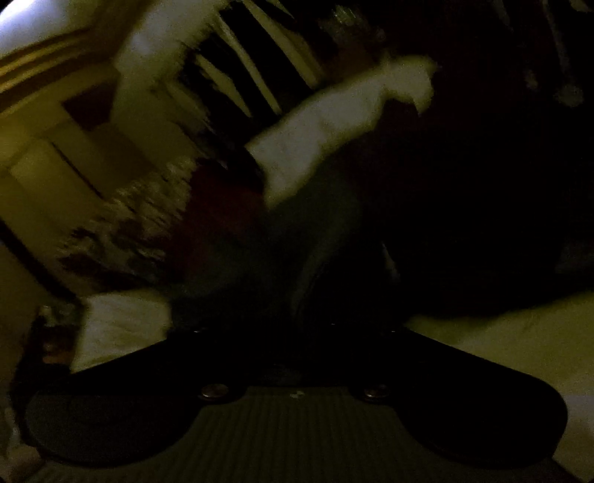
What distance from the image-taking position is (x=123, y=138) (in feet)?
6.94

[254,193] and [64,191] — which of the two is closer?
[254,193]

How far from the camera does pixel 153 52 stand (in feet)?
5.22

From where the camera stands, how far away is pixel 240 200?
2.312 ft

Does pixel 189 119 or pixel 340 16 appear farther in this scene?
pixel 189 119

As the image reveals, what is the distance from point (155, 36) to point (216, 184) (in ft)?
6.33

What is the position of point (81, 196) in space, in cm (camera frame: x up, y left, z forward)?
(30.1, 140.3, 135.4)

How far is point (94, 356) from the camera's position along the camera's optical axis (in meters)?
0.38

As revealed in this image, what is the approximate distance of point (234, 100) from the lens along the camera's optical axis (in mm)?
1712

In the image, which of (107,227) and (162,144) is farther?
(162,144)

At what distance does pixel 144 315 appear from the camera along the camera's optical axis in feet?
1.64

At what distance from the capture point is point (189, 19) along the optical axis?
1.39 meters

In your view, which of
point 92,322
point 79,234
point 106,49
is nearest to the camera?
point 92,322

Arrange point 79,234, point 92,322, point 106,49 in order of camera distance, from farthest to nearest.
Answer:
point 106,49 > point 79,234 > point 92,322

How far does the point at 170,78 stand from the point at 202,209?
1.74 m

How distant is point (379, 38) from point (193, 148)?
5.253 feet

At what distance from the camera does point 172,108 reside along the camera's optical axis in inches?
72.36

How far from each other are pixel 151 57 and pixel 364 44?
1654 mm

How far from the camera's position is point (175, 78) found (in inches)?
66.43

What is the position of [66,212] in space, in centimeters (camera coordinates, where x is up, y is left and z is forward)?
(19.0, 142.6, 123.8)

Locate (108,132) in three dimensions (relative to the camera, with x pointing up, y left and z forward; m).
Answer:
(1.047, 1.800, 1.999)

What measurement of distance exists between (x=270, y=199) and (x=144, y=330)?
444mm

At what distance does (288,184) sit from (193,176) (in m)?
0.26
